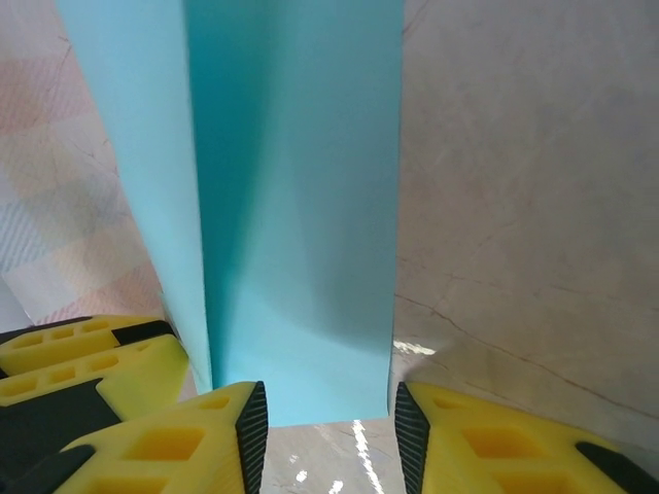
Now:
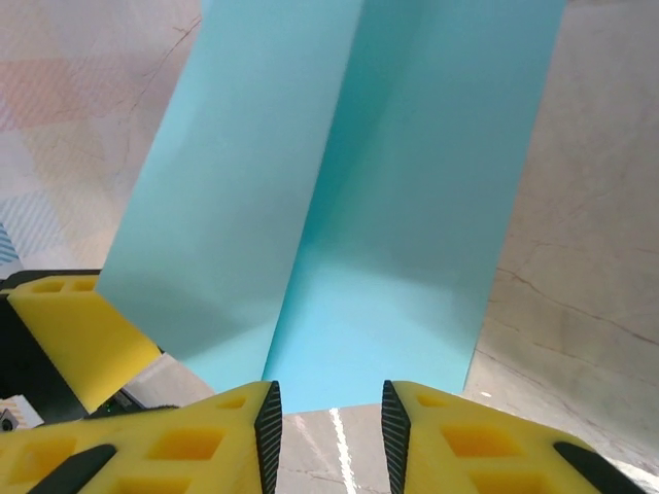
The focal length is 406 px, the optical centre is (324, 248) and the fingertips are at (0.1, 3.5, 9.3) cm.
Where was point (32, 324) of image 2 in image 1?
out of view
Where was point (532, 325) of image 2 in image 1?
[460, 364]
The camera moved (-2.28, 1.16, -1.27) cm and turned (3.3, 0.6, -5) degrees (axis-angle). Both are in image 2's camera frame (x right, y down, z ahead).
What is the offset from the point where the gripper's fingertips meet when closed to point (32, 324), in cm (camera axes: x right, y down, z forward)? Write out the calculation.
In image 1: out of view, so can't triangulate
Depth ≈ 13.4 cm
Right of the camera ≈ -9.8 cm
Down from the camera ≈ 2.5 cm
Offset = (right, down, depth) − fingertips = (-9.8, 2.5, 13.4) − (0.1, 3.5, 9.3) = (-9.9, -1.0, 4.1) cm
Between the fingers? no
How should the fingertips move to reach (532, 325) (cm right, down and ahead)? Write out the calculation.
In image 1: (460, 364)
Lens distortion: small
Corrected for the turn = (460, 364) rotated by (-3.3, -0.6, 5) degrees = (446, 401)
Disparity in x = 446 − 532 = -86 px
Pixels from centre = 446 − 324 = 122 px
Depth = (focal length × move right − pixels from centre × move ahead) / disparity = (406 × (-2.28) − 122 × (-1.27)) / (-86) = (-925.68 − (-154.94)) / (-86) = -770.74 / (-86) = 9.0 cm
Right of the camera = (x − centre x) × depth / focal length = (532 − 324) × 9.0 / 406 = 4.6 cm
Down from the camera = (y − centre y) × depth / focal length = (325 − 248) × 9.0 / 406 = 1.7 cm
Offset = (right, down, depth) − fingertips = (4.6, 1.7, 9.0) − (0.1, 3.5, 9.3) = (4.5, -1.8, -0.3) cm
Between the fingers? maybe
